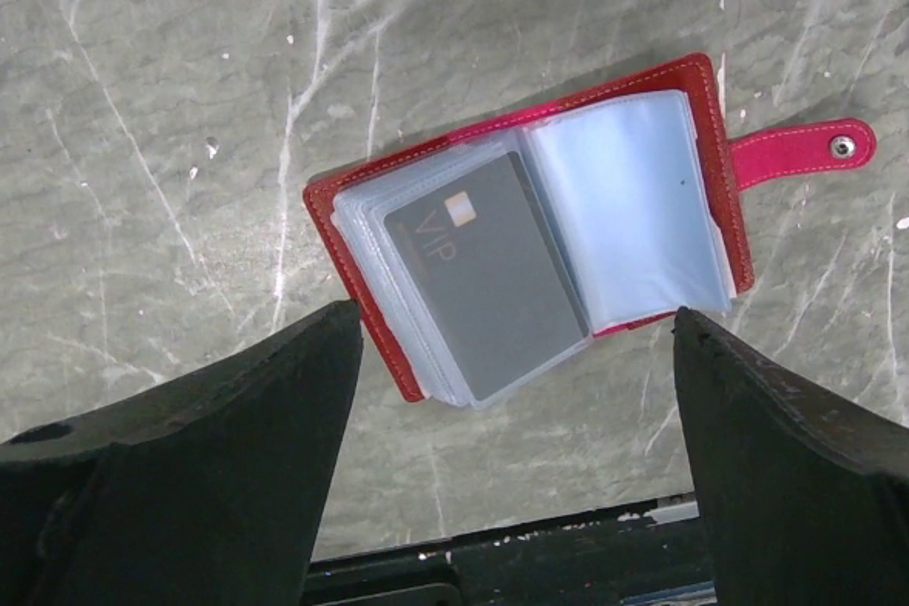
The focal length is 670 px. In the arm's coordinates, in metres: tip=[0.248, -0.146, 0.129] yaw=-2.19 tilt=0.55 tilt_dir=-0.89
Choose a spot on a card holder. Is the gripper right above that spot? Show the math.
Card holder: pixel (528, 235)
Going straight down, the gripper lands at: (483, 196)
Offset right in the picture ≈ 0.017 m
Offset up in the picture ≈ -0.016 m
Picture right, in the arm's axes = (cos(yaw), sin(yaw)) = (cos(-2.19), sin(-2.19)) = (-0.580, -0.814)
Picture up, in the arm's axes = (-sin(yaw), cos(yaw)) = (0.814, -0.580)
Move = offset right × picture right + offset up × picture up = 0.017 × (-0.580, -0.814) + (-0.016) × (0.814, -0.580) = (-0.023, -0.005) m
New position = tip + move = (0.248, -0.146) + (-0.023, -0.005) = (0.225, -0.151) m
Length of the move = √((-0.023)² + (-0.005)²) = 0.024 m
Lined up (within 0.02 m)? 0.024 ≥ 0.02, so no
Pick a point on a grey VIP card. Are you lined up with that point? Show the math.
Grey VIP card: pixel (469, 232)
Going straight down, the gripper lands at: (483, 196)
Offset right in the picture ≈ -0.006 m
Offset up in the picture ≈ -0.013 m
Picture right, in the arm's axes = (cos(yaw), sin(yaw)) = (cos(-2.19), sin(-2.19)) = (-0.580, -0.814)
Picture up, in the arm's axes = (-sin(yaw), cos(yaw)) = (0.814, -0.580)
Move = offset right × picture right + offset up × picture up = -0.006 × (-0.580, -0.814) + (-0.013) × (0.814, -0.580) = (-0.007, 0.012) m
New position = tip + move = (0.248, -0.146) + (-0.007, 0.012) = (0.241, -0.134) m
Length of the move = √((-0.007)² + 0.012²) = 0.014 m
Lined up (within 0.02 m)? 0.014 < 0.02, so yes
